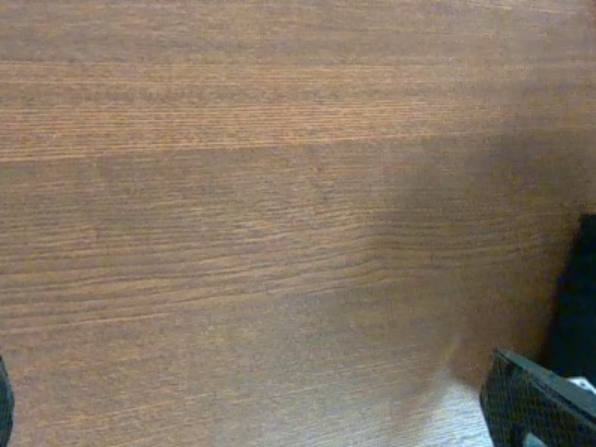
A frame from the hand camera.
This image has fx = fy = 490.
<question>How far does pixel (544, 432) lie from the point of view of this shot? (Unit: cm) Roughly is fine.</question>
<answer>8 cm</answer>
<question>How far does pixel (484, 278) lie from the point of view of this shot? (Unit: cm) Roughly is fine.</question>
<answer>39 cm</answer>
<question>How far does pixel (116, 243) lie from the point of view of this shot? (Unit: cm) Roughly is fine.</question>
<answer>30 cm</answer>
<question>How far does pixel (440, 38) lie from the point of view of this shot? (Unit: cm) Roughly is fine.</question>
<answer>41 cm</answer>
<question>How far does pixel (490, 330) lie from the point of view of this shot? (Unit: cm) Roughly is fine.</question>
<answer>39 cm</answer>
